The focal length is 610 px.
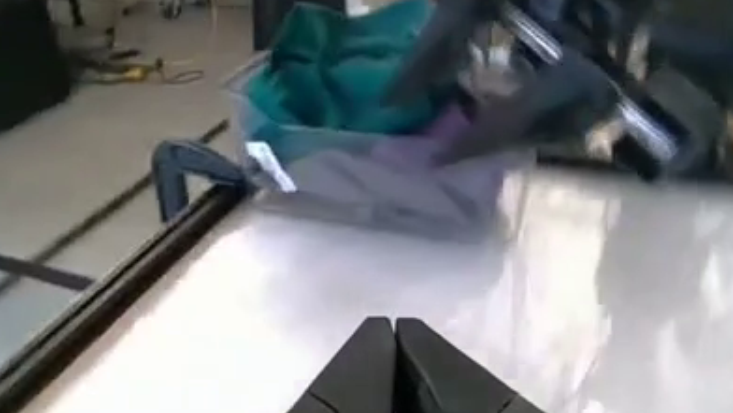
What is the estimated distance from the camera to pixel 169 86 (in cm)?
356.5

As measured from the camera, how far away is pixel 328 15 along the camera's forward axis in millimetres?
453

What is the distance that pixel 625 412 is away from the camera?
33.1 cm

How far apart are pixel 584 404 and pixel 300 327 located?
0.180 metres

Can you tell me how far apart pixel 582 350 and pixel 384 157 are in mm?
192

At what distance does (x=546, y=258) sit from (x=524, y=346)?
0.337 ft

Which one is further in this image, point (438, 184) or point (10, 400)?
point (438, 184)

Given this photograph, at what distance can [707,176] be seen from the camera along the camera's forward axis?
0.554 m

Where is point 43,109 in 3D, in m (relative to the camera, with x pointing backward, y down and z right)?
(-3.313, -0.540, -1.791)

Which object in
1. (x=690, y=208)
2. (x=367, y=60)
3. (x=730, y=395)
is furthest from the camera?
(x=690, y=208)

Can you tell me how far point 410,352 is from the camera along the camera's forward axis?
8.8cm

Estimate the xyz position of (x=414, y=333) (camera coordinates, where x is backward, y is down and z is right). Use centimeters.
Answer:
(-9.7, 2.1, 0.8)

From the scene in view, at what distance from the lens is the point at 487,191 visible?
462 mm

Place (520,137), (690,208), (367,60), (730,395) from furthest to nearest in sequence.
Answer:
(690,208), (367,60), (730,395), (520,137)

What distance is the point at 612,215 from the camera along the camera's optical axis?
0.514 m

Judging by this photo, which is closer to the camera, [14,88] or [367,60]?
[367,60]

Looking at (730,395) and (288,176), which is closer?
(730,395)

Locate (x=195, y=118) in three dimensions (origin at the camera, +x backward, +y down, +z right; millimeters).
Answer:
(-3112, -450, -881)

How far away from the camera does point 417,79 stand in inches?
12.44

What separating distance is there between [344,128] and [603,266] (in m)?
0.219

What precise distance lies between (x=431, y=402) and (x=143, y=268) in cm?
41.1

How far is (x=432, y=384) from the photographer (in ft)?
0.256

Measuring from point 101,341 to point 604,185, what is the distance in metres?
0.442
